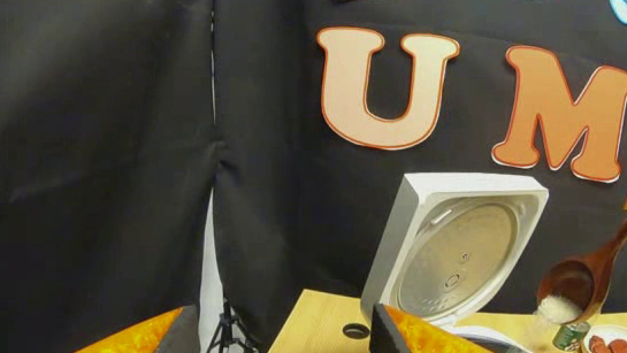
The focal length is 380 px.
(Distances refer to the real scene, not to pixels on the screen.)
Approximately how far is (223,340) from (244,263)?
1.419 feet

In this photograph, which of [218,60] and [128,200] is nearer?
[128,200]

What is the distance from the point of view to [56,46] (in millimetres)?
446

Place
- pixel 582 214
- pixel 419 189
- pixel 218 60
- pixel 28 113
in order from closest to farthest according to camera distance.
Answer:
pixel 419 189 → pixel 28 113 → pixel 582 214 → pixel 218 60

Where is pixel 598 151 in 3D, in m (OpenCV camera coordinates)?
(0.713, -0.062, 0.710)

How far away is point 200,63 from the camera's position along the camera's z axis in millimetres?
899

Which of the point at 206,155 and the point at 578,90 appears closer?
the point at 578,90

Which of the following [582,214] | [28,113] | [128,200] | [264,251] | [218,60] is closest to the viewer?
[28,113]

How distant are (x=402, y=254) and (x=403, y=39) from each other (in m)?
0.654

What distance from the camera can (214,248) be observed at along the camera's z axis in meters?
1.097

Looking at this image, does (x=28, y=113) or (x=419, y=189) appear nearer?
(x=419, y=189)

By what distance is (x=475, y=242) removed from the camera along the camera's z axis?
0.439 metres

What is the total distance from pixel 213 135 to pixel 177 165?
0.197 meters

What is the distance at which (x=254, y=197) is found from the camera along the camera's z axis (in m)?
1.060

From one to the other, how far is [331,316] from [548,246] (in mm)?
578

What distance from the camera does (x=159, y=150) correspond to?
30.13 inches

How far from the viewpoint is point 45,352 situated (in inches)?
17.44

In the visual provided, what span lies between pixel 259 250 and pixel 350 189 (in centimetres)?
36.9

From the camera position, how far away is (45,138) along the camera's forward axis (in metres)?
0.456

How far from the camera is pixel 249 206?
1064 mm

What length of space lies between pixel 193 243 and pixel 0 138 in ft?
2.152

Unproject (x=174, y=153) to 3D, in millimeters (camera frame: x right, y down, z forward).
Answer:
(-327, -60, 821)

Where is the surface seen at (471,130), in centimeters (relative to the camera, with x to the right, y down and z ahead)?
(37.5, -12.0, 81.0)
